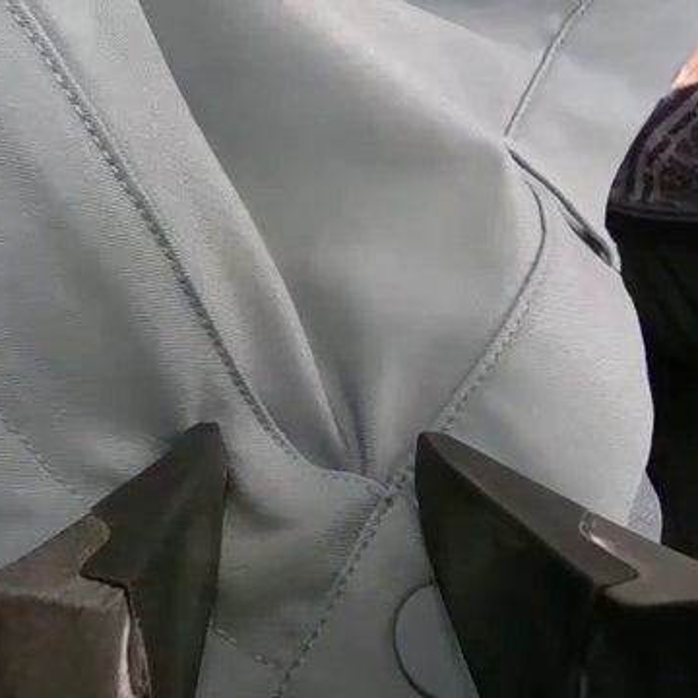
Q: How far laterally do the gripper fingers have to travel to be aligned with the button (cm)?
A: right: 1.9 centimeters
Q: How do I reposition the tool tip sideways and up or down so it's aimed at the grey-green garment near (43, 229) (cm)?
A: left: 4.3 centimeters and up: 4.1 centimeters
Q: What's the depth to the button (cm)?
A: ~10.4 centimeters
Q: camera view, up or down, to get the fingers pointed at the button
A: down
